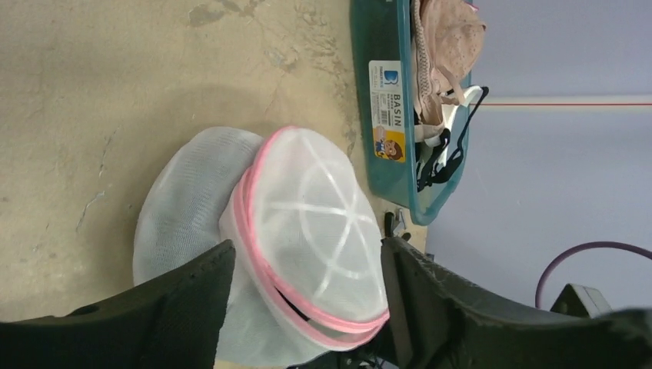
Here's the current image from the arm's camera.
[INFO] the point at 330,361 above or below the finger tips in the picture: below
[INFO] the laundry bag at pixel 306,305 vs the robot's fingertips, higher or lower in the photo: lower
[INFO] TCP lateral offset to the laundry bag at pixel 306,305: left by 7 millimeters
